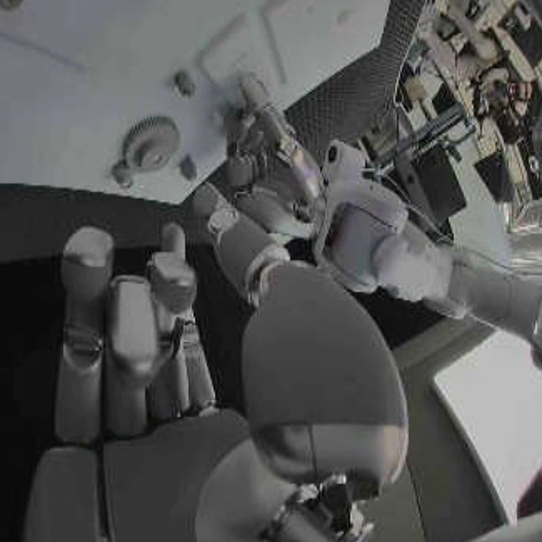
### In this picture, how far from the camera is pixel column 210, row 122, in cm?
It's 23.6 centimeters away.

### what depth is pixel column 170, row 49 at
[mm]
Close to 129 millimeters.

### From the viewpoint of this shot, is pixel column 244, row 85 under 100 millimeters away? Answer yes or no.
No.

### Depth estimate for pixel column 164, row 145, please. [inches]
Close to 7.5 inches.

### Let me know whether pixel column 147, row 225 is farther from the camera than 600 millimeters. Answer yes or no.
No.

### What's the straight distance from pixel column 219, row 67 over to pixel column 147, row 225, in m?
Straight line: 0.276 meters.

